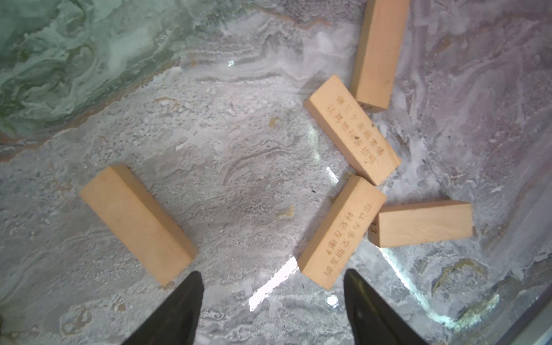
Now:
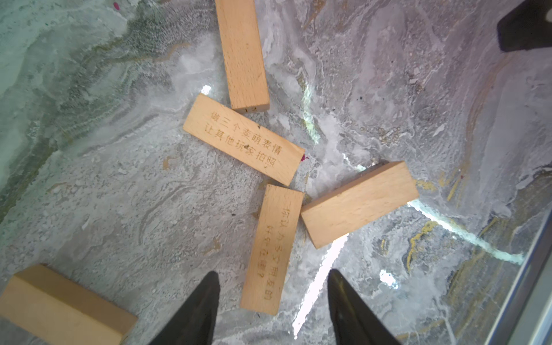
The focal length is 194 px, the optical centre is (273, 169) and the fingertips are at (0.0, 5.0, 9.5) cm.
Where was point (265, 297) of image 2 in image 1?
[325, 272]
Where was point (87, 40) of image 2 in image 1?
out of view
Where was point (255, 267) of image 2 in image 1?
[326, 244]
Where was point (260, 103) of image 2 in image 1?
[379, 106]
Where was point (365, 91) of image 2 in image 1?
[454, 133]
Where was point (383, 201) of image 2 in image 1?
[445, 229]
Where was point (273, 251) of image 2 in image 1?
[345, 235]
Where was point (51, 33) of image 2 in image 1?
out of view
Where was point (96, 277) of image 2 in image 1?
[173, 198]
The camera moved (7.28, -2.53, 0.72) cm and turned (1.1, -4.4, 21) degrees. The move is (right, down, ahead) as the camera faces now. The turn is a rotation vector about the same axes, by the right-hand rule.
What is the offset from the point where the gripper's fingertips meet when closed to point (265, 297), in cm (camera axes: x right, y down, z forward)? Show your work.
In image 1: (325, 272)
Lens distortion: small
Corrected for the turn = (325, 272) rotated by (-1.1, 4.4, -21) degrees = (378, 251)
Disparity in x = 378 - 265 = 113 px
Pixels from centre = 378 - 273 = 105 px
Depth = (focal length · move right - pixels from centre · move ahead) / disparity = (194 · 7.28 - 105 · 0.72) / 113 = (1412.32 - 75.6) / 113 = 1336.72 / 113 = 11.8 cm
Right of the camera ≈ -0.5 cm
Down from the camera ≈ 7.3 cm
Offset = (right, down, depth) - fingertips = (-0.5, 7.3, 11.8) - (0.0, 5.0, 9.5) = (-0.5, 2.3, 2.3) cm
Is that point where the fingertips would close? no
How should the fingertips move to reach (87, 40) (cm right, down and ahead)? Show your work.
In image 1: out of view, so can't triangulate
Depth by eye ≈ 13.1 cm
Right of the camera ≈ -12.6 cm
Down from the camera ≈ -8.2 cm
Offset = (right, down, depth) - fingertips = (-12.6, -8.2, 13.1) - (0.0, 5.0, 9.5) = (-12.6, -13.2, 3.6) cm
Is that point where the fingertips would close? no
